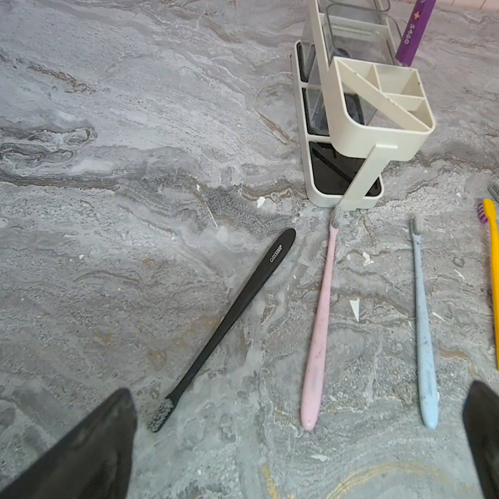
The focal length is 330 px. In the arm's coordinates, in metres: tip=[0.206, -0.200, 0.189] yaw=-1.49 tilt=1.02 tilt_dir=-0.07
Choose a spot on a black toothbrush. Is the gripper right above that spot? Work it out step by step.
Black toothbrush: at (235, 311)
Spot straight below the gripper: (244, 412)
Offset right in the picture ≈ -0.014 m
Offset up in the picture ≈ 0.067 m
Picture right, in the arm's axes = (cos(yaw), sin(yaw)) = (cos(-1.49), sin(-1.49)) = (0.081, -0.997)
Picture up, in the arm's axes = (-sin(yaw), cos(yaw)) = (0.997, 0.081)
Move = offset right × picture right + offset up × picture up = -0.014 × (0.081, -0.997) + 0.067 × (0.997, 0.081) = (0.066, 0.019) m
New position = tip + move = (0.206, -0.200) + (0.066, 0.019) = (0.272, -0.181) m
Distance to move = √(0.066² + 0.019²) = 0.069 m
Lined up (within 0.02 m)? 0.069 ≥ 0.02, so no
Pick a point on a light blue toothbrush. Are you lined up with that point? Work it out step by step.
Light blue toothbrush: at (422, 318)
Spot straight below the gripper: (244, 412)
Offset right in the picture ≈ 0.155 m
Offset up in the picture ≈ 0.069 m
Picture right, in the arm's axes = (cos(yaw), sin(yaw)) = (cos(-1.49), sin(-1.49)) = (0.081, -0.997)
Picture up, in the arm's axes = (-sin(yaw), cos(yaw)) = (0.997, 0.081)
Move = offset right × picture right + offset up × picture up = 0.155 × (0.081, -0.997) + 0.069 × (0.997, 0.081) = (0.081, -0.149) m
New position = tip + move = (0.206, -0.200) + (0.081, -0.149) = (0.287, -0.349) m
Distance to move = √(0.081² + (-0.149)²) = 0.170 m
Lined up (within 0.02 m)? 0.170 ≥ 0.02, so no
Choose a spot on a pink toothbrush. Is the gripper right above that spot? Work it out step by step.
Pink toothbrush: at (321, 311)
Spot straight below the gripper: (244, 412)
Offset right in the picture ≈ 0.060 m
Offset up in the picture ≈ 0.070 m
Picture right, in the arm's axes = (cos(yaw), sin(yaw)) = (cos(-1.49), sin(-1.49)) = (0.081, -0.997)
Picture up, in the arm's axes = (-sin(yaw), cos(yaw)) = (0.997, 0.081)
Move = offset right × picture right + offset up × picture up = 0.060 × (0.081, -0.997) + 0.070 × (0.997, 0.081) = (0.075, -0.054) m
New position = tip + move = (0.206, -0.200) + (0.075, -0.054) = (0.281, -0.254) m
Distance to move = √(0.075² + (-0.054)²) = 0.092 m
Lined up (within 0.02 m)? 0.092 ≥ 0.02, so no
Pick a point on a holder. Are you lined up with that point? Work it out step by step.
Holder: at (385, 134)
Spot straight below the gripper: (244, 412)
Offset right in the picture ≈ 0.084 m
Offset up in the picture ≈ 0.172 m
Picture right, in the arm's axes = (cos(yaw), sin(yaw)) = (cos(-1.49), sin(-1.49)) = (0.081, -0.997)
Picture up, in the arm's axes = (-sin(yaw), cos(yaw)) = (0.997, 0.081)
Move = offset right × picture right + offset up × picture up = 0.084 × (0.081, -0.997) + 0.172 × (0.997, 0.081) = (0.178, -0.070) m
New position = tip + move = (0.206, -0.200) + (0.178, -0.070) = (0.384, -0.270) m
Distance to move = √(0.178² + (-0.070)²) = 0.191 m
Lined up (within 0.02 m)? 0.191 ≥ 0.02, so no
